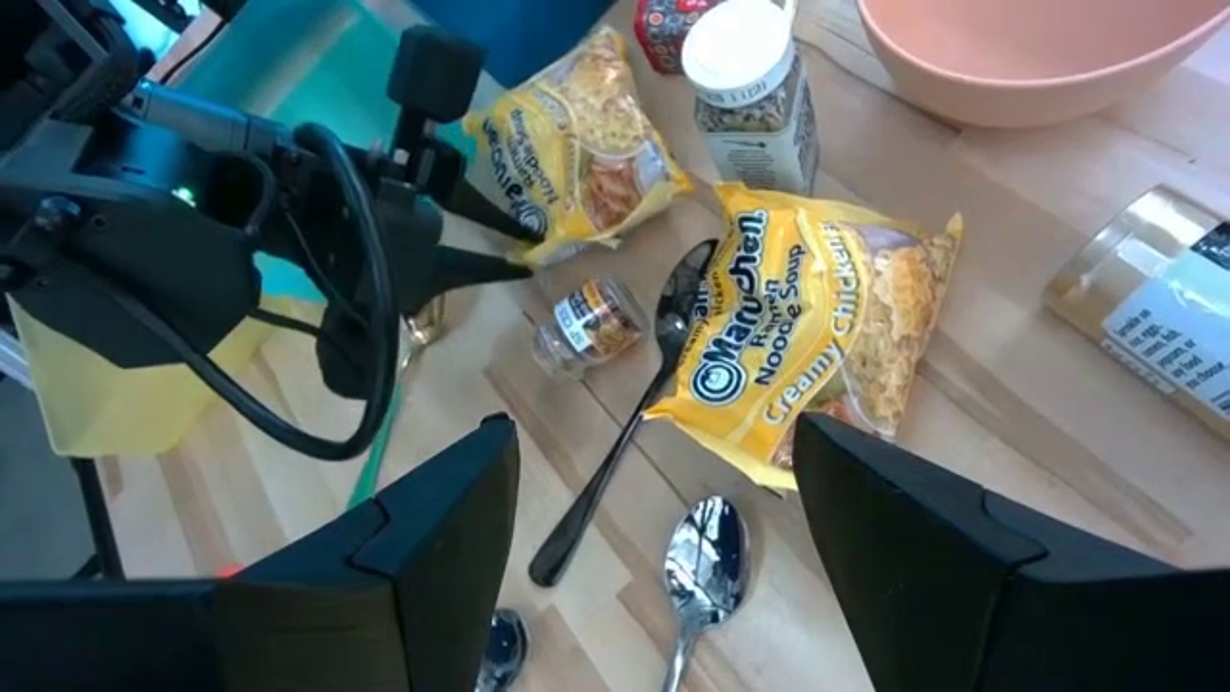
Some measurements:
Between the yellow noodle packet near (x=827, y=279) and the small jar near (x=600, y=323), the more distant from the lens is the small jar.
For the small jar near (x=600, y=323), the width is 0.039 meters.
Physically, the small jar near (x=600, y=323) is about 0.061 meters in length.
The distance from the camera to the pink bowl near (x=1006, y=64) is 0.306 meters.
